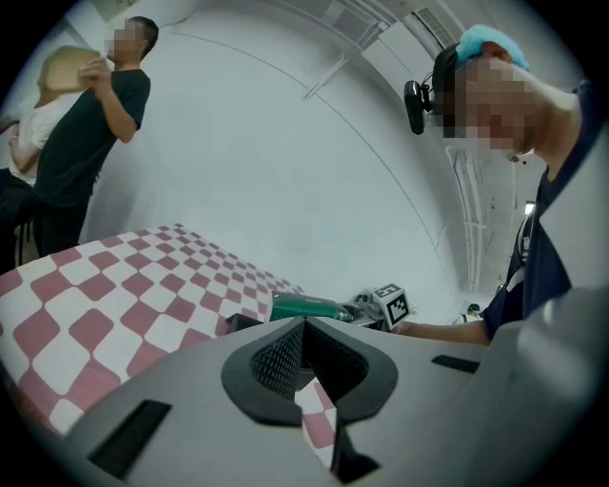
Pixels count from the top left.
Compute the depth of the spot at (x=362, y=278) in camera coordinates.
133.9 cm.

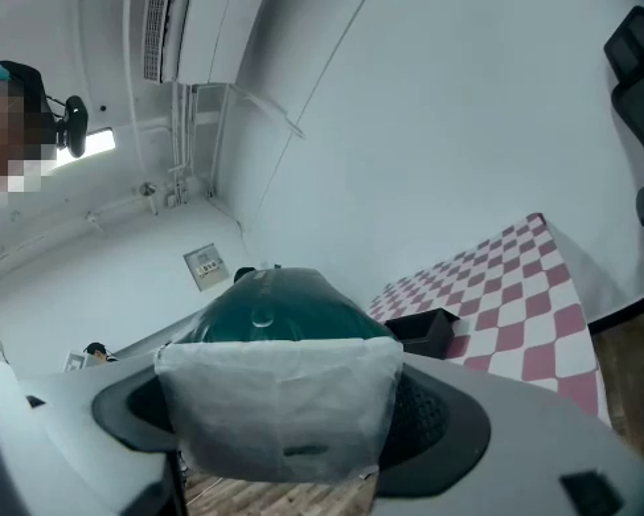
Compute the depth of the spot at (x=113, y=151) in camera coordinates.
117.0 cm.

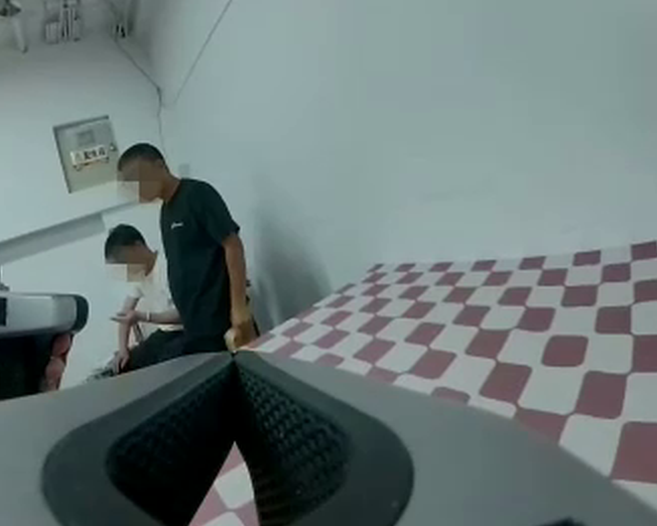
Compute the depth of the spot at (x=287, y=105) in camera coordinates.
117.1 cm.

